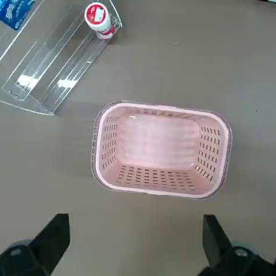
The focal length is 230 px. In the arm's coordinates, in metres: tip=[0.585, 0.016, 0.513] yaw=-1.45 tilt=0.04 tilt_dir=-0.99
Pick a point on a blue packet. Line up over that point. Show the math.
Blue packet: pixel (8, 8)
Where the gripper would land: (142, 142)
Error right in the image ≈ -0.226 m
Error up in the image ≈ 0.255 m
Image right, in the arm's axes = (cos(yaw), sin(yaw)) = (cos(-1.45), sin(-1.45)) = (0.121, -0.993)
Image up, in the arm's axes = (-sin(yaw), cos(yaw)) = (0.993, 0.121)
Move = error right × image right + error up × image up = -0.226 × (0.121, -0.993) + 0.255 × (0.993, 0.121) = (0.226, 0.255) m
New position = tip + move = (0.585, 0.016) + (0.226, 0.255) = (0.811, 0.271) m
Distance to move = √(0.226² + 0.255²) = 0.341 m
Lined up before the move (within 0.02 m)? 0.341 ≥ 0.02, so no
